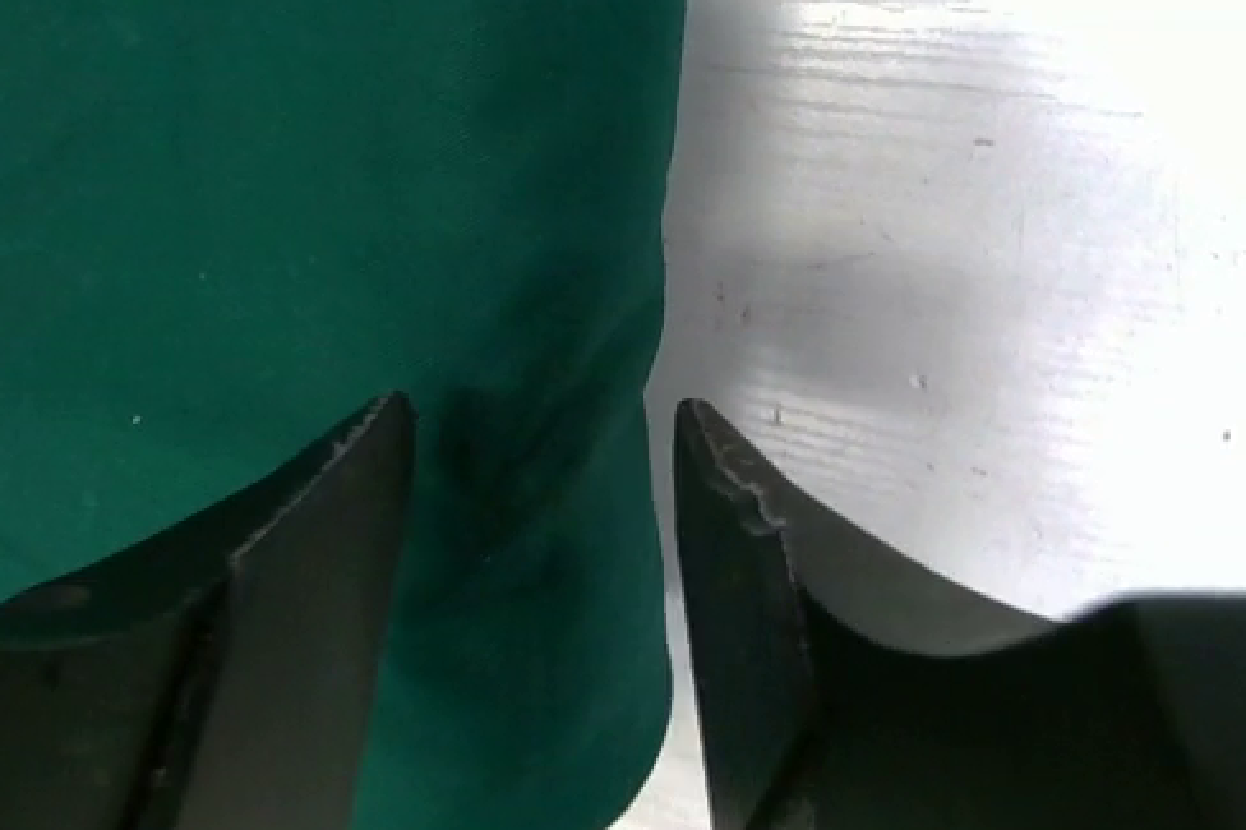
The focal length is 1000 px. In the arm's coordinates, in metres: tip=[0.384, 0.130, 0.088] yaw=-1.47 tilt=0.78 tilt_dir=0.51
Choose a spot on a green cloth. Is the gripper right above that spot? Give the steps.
Green cloth: pixel (220, 26)
Going straight down, the gripper lands at: (580, 396)
Error right in the image ~ -0.072 m
Error up in the image ~ 0.062 m
Image right, in the arm's axes = (cos(yaw), sin(yaw)) = (cos(-1.47), sin(-1.47)) = (0.101, -0.995)
Image up, in the arm's axes = (-sin(yaw), cos(yaw)) = (0.995, 0.101)
Move = error right * image right + error up * image up = -0.072 * (0.101, -0.995) + 0.062 * (0.995, 0.101) = (0.054, 0.078) m
Target = tip + move = (0.384, 0.130) + (0.054, 0.078) = (0.438, 0.208) m
Length of the move = sqrt(0.054**2 + 0.078**2) = 0.095 m
Lined up (within 0.02 m)? 0.095 >= 0.02, so no
